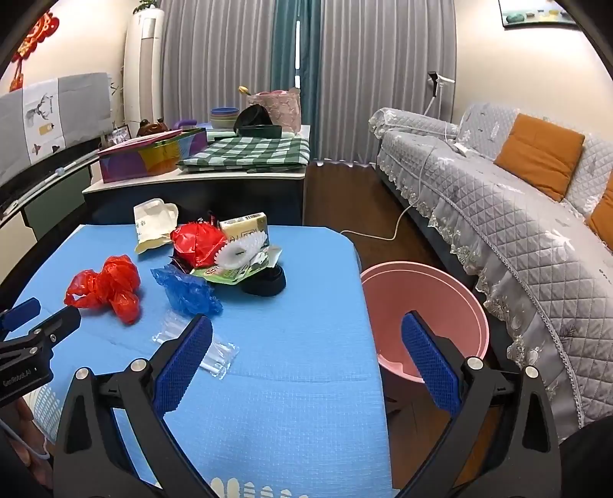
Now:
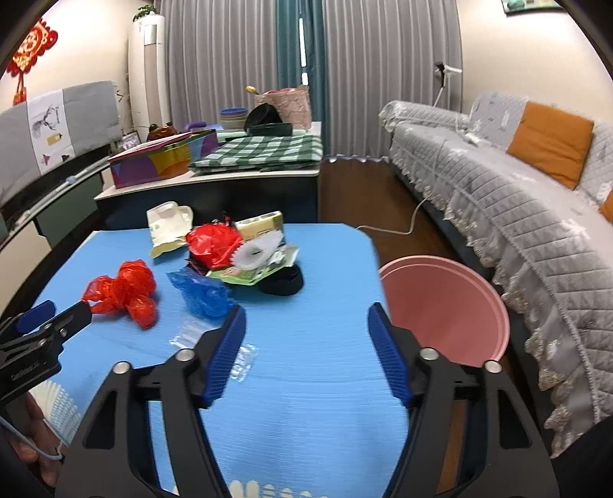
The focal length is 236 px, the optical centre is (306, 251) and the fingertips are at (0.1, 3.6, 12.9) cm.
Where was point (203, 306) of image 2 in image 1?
[186, 304]
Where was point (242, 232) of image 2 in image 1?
[226, 232]
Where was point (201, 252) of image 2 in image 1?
[185, 250]
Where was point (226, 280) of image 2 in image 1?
[209, 279]
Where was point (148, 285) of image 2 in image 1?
[132, 281]
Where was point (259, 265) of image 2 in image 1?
[242, 265]
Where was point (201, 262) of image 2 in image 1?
[185, 260]
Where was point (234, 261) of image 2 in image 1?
[217, 260]
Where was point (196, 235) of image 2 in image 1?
[181, 233]
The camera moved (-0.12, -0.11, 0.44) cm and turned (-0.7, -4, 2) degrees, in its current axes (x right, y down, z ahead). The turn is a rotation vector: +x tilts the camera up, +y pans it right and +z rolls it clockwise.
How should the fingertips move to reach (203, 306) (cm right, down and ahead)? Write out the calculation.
In image 1: (186, 304)
Lens distortion: too large to triangulate
Depth ≈ 25.0 cm
Right of the camera ≈ -11.9 cm
Down from the camera ≈ 6.4 cm
From the fingertips = (right, down, depth) - fingertips = (-11.9, 6.4, 25.0) - (0.1, 3.6, 12.9) = (-12.0, 2.8, 12.1) cm
Would closing now pinch that exact spot? no
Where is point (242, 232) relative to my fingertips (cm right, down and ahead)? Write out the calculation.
In image 1: (226, 232)
Lens distortion: small
Corrected for the turn = (226, 232) rotated by (0.7, 4, -2) degrees = (243, 232)
Parallax in x = 243 - 242 = 1 px, too small to triangulate
Depth ≈ 34.8 cm
Right of the camera ≈ -9.7 cm
Down from the camera ≈ -2.9 cm
From the fingertips = (right, down, depth) - fingertips = (-9.7, -2.9, 34.8) - (0.1, 3.6, 12.9) = (-9.8, -6.5, 21.9) cm
Would closing now pinch that exact spot? no
